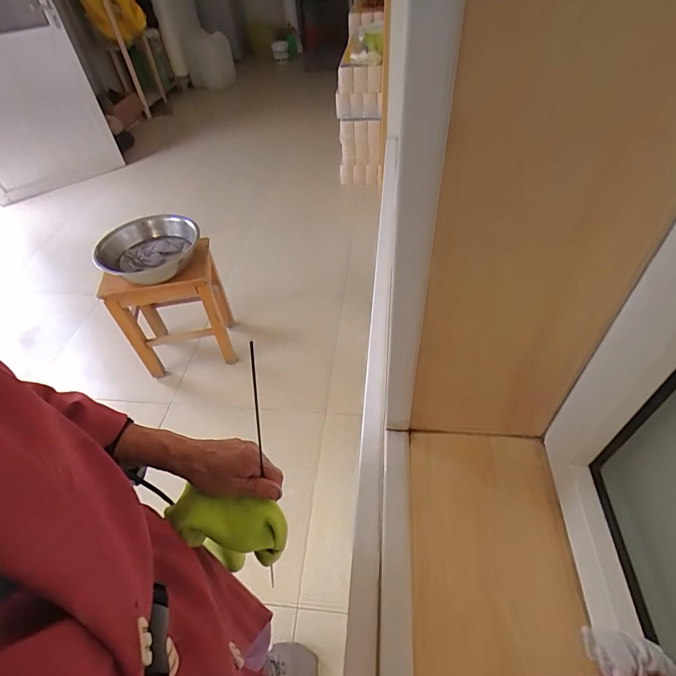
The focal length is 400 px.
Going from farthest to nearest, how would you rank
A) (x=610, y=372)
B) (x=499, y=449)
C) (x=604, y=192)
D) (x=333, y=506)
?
(x=333, y=506) → (x=499, y=449) → (x=610, y=372) → (x=604, y=192)

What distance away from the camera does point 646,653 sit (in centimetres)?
28.8

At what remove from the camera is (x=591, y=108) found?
237mm

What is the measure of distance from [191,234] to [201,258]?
95 millimetres

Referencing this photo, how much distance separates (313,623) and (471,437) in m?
0.841

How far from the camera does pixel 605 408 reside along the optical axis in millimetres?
439

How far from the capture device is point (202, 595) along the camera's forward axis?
0.338 meters

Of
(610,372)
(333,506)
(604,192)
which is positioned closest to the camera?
(604,192)

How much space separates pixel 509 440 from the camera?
51.9 cm

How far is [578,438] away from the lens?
0.467 m

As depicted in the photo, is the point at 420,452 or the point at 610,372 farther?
the point at 420,452

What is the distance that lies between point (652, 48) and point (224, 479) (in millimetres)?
464

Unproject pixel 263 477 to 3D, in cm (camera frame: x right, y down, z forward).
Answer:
(-8.2, 15.3, 44.1)

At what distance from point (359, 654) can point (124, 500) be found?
1.097ft

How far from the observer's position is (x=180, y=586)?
1.058 ft

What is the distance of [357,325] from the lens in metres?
1.723

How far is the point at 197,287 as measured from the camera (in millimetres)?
1358

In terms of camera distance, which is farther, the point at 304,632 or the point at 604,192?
the point at 304,632

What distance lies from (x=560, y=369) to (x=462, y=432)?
155 millimetres

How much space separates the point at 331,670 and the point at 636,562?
2.643 ft

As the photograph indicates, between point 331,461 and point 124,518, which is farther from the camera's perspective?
point 331,461

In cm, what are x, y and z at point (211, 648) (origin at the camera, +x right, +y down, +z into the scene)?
(-9.9, 24.3, 31.5)

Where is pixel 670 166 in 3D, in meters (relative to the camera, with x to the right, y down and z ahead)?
(0.226, -0.117, 0.274)
